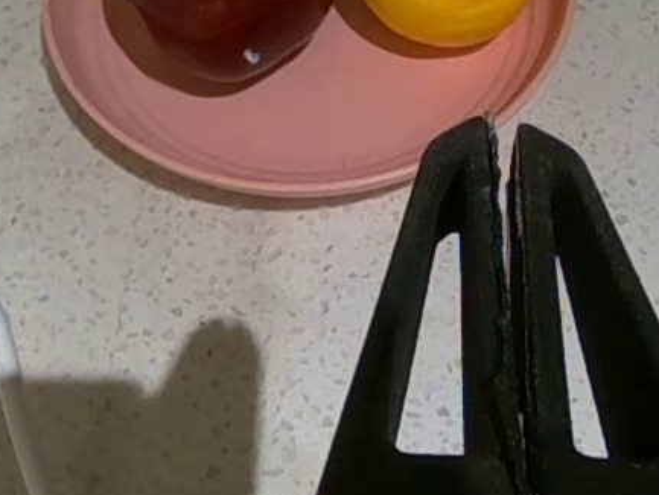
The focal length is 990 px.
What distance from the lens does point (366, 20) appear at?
1.191ft

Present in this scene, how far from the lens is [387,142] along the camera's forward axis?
0.34 metres

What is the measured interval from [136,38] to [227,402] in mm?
138

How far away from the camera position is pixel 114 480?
0.29 meters

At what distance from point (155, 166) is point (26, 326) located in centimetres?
6.8

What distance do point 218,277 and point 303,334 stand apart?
34mm

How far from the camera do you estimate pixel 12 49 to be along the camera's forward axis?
0.37 m

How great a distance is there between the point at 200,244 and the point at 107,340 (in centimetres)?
4.2

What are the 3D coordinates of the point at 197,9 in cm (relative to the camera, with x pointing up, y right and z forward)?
(7.6, -4.2, 31.5)

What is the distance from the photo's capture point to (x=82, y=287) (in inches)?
12.65

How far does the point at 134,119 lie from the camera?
342mm

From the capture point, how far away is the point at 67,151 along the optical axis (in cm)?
34.6

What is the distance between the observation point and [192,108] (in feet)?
1.14

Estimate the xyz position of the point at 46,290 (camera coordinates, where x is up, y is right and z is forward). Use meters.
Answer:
(-0.013, -0.089, 0.321)

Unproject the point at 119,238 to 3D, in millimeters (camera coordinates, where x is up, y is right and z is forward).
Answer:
(3, -68, 329)

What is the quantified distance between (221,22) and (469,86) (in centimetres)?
9.0

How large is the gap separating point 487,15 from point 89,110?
0.455 ft

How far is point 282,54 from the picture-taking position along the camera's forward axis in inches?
13.46
